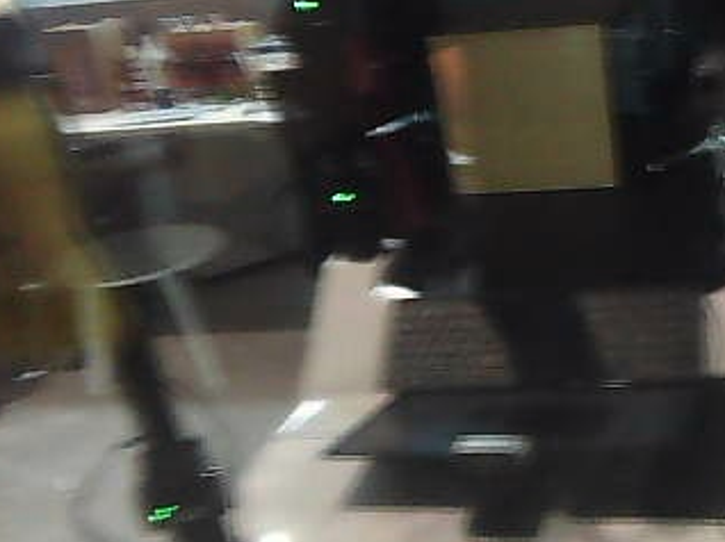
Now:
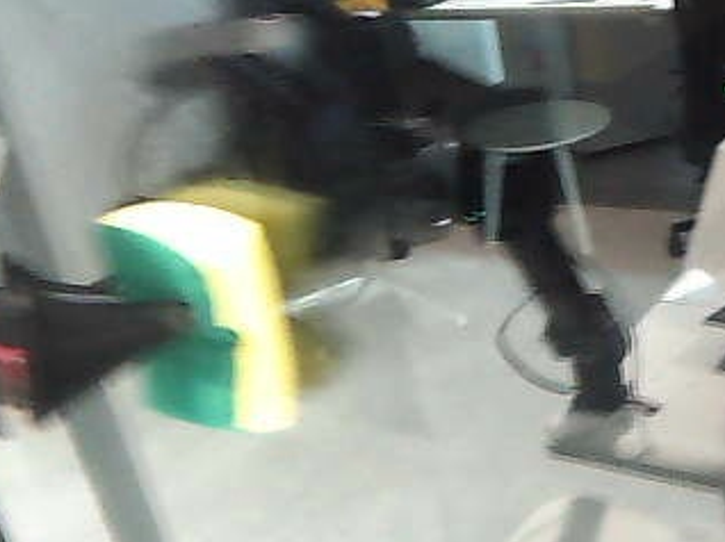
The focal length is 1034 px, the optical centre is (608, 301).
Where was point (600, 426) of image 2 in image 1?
out of view
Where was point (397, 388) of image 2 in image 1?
out of view
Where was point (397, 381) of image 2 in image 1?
out of view
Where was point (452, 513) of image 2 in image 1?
out of view
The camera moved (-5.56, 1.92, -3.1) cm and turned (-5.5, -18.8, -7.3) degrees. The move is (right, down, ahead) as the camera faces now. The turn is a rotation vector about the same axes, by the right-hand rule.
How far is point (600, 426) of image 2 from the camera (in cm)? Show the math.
Same point in image 1: out of view, so can't triangulate
Depth: about 118.6 cm
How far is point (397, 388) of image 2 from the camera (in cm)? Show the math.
Same point in image 1: out of view, so can't triangulate
Depth: about 284.9 cm
